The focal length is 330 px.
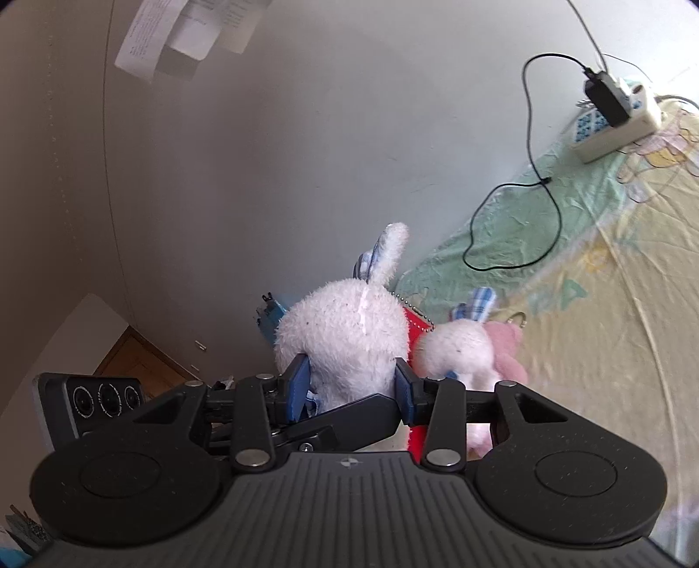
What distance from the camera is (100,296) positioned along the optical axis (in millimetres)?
2310

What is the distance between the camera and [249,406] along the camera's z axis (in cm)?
7.7

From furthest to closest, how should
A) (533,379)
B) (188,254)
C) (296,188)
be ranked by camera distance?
(188,254)
(296,188)
(533,379)

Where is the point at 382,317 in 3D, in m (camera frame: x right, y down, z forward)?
(0.013, 0.015, 0.141)

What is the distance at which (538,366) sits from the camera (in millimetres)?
277

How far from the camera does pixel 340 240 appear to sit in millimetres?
874

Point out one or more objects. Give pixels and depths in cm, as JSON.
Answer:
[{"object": "pink toy", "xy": [507, 350], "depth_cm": 30.0}]

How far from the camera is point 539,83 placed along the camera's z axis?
1.419ft

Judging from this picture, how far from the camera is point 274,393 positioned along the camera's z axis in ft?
0.327

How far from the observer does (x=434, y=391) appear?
9.7cm

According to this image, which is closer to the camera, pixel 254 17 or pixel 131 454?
pixel 131 454

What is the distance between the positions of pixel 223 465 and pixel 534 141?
668 mm

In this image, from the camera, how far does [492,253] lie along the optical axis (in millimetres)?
505

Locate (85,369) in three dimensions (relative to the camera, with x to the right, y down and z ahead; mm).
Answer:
(-2358, 775, 2092)

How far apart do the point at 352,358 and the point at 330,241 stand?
77.6cm

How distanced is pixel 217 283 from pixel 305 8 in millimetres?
1076

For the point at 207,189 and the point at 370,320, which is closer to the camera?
the point at 370,320

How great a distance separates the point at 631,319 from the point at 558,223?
0.213 m
